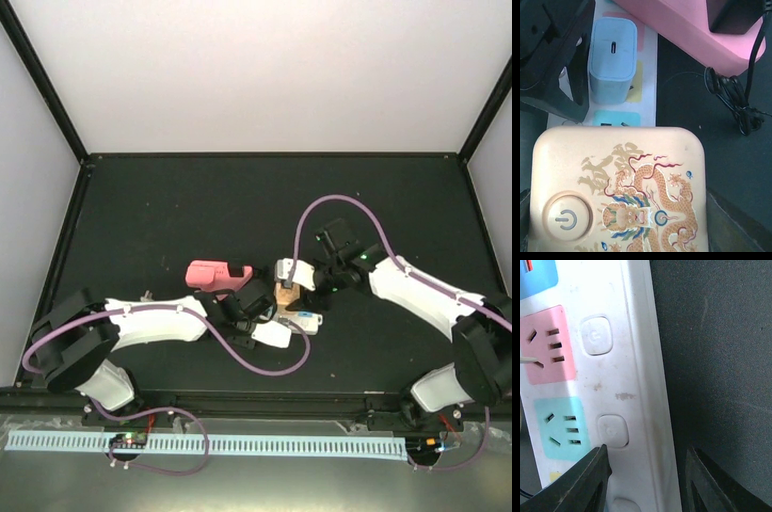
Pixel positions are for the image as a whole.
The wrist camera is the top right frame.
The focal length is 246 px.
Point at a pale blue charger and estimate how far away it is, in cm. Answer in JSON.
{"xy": [612, 58], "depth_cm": 14.6}
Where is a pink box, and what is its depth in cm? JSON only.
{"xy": [676, 14], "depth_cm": 17.0}
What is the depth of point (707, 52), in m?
0.171
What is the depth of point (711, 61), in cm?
17.4
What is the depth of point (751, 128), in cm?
20.7
